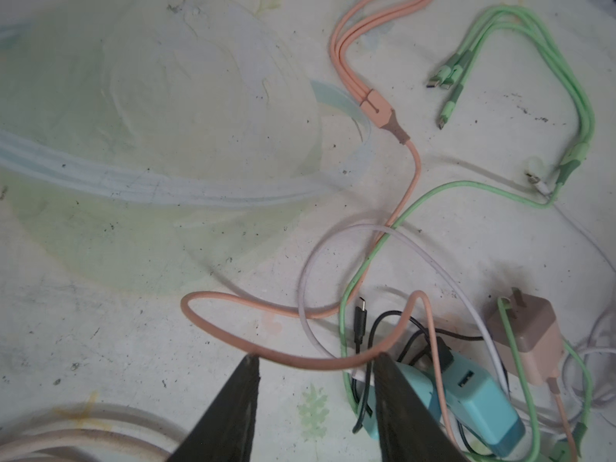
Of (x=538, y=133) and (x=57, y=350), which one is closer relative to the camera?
(x=57, y=350)

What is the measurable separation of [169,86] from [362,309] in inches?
7.57

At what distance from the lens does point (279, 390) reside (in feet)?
0.592

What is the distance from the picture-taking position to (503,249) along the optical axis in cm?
21.0

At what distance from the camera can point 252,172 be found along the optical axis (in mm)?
179

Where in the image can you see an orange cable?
(305, 362)

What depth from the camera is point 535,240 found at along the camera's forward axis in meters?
0.215

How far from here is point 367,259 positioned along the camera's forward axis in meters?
0.185

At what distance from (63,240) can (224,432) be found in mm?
164

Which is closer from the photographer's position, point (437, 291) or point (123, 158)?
point (123, 158)

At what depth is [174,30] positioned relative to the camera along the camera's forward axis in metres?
0.173

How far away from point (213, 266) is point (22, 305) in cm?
10.6

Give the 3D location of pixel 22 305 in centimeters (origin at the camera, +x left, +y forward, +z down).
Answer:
(16.5, 15.8, 4.1)

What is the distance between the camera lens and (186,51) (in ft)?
0.569

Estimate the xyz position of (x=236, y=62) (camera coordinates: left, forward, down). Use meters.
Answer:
(0.049, 0.179, -0.109)

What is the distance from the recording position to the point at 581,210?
223mm

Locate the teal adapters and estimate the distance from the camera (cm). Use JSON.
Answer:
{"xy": [481, 403], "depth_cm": 15.7}

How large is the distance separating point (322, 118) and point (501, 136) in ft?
0.509
